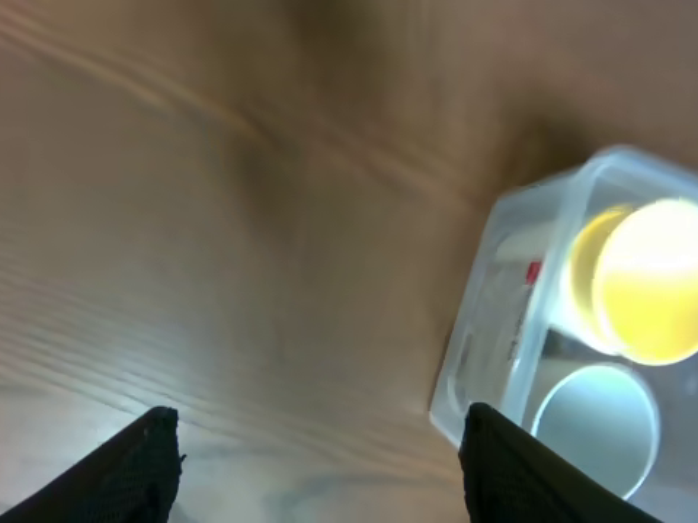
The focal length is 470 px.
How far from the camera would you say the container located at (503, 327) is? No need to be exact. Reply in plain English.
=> Estimated at 0.25m.
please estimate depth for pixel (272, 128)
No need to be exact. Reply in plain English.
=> Around 0.28m.
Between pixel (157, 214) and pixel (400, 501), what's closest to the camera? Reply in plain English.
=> pixel (157, 214)
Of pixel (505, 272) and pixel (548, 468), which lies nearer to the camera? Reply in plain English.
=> Going with pixel (548, 468).
